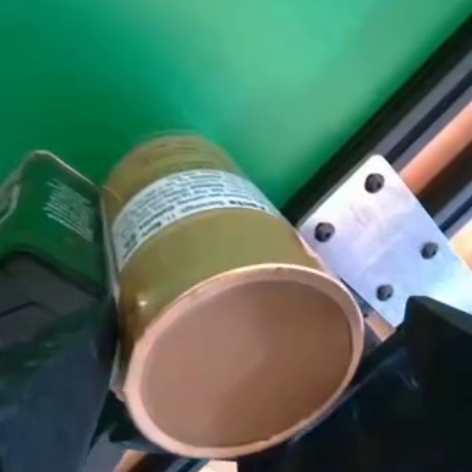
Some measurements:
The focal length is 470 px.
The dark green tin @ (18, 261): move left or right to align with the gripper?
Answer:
Right
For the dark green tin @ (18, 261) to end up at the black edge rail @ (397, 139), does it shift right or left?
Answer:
Right
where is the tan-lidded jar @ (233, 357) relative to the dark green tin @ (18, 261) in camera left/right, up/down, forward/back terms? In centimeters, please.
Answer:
5.3 cm right, then 2.1 cm down, then 1.1 cm back
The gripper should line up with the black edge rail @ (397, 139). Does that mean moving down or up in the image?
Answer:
Up
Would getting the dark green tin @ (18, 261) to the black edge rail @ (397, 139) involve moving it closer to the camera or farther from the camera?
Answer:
Farther
